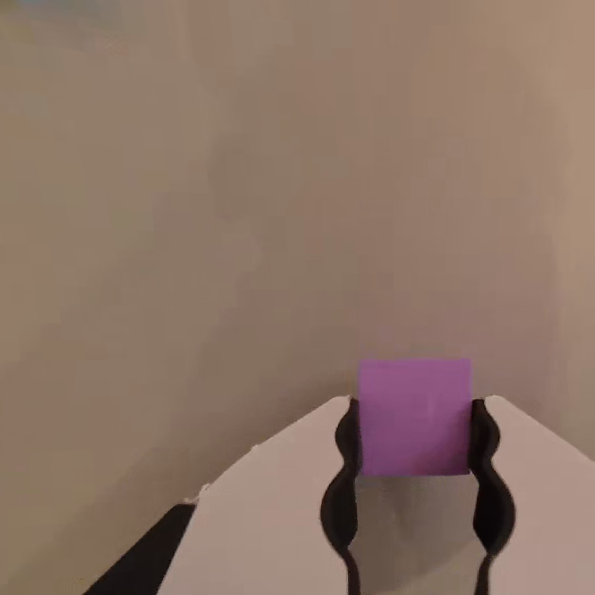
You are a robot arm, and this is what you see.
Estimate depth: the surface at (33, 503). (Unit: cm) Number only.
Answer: 17.7
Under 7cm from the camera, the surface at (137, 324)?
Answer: no
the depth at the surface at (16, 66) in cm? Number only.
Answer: 18.9
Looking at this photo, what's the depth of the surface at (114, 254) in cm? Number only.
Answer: 18.2
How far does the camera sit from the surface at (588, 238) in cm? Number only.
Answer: 16.7
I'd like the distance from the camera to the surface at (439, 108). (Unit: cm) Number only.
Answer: 17.6
